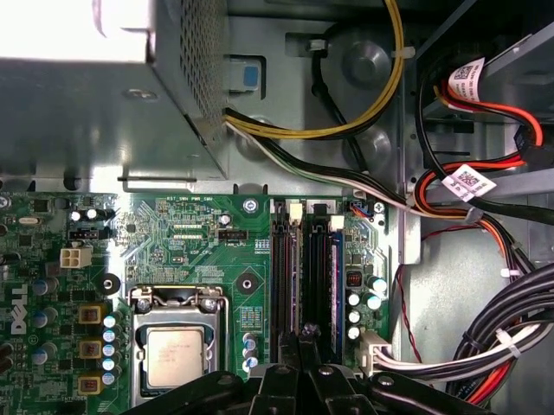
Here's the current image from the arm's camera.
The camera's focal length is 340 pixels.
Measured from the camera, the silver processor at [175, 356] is 7.1 in away.
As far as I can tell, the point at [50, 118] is 3.1 in from the camera.
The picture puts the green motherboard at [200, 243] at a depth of 7.5 in.
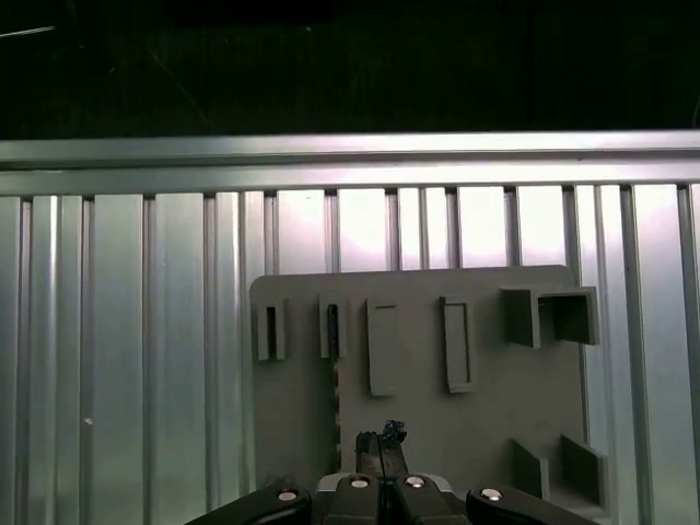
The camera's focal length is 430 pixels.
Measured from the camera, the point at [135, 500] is 10.6 in away.
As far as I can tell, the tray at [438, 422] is 10.7 in from the camera.
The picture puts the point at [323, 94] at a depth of 42.2 in.
